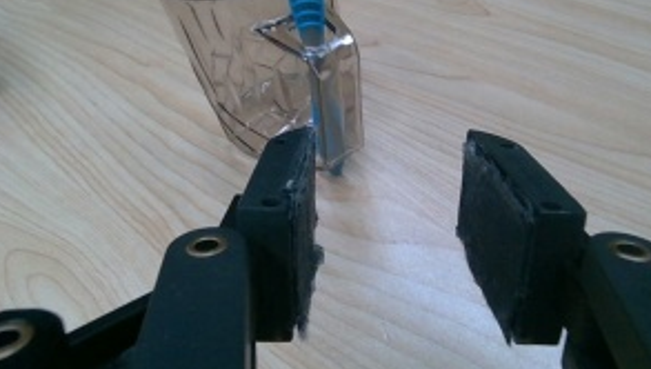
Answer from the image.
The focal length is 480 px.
[INFO] more distant of the point at 334,98 / the point at 412,81: the point at 412,81
[INFO] direct distance the point at 229,161–the point at 432,5: 17.6 cm
[INFO] the point at 532,63 distance from viewpoint: 27.4 cm
[INFO] the point at 569,21 camera range: 29.2 cm
